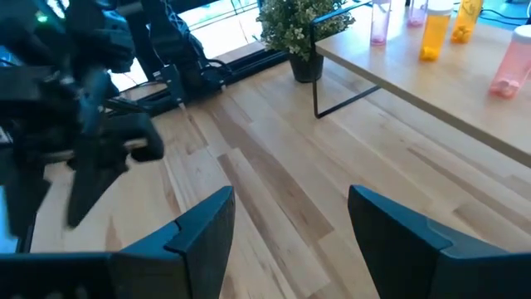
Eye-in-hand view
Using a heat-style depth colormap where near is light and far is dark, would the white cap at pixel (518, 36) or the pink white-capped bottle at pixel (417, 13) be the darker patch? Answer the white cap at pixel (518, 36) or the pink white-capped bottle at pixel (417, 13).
the pink white-capped bottle
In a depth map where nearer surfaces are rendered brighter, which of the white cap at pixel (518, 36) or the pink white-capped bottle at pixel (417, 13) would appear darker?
the pink white-capped bottle
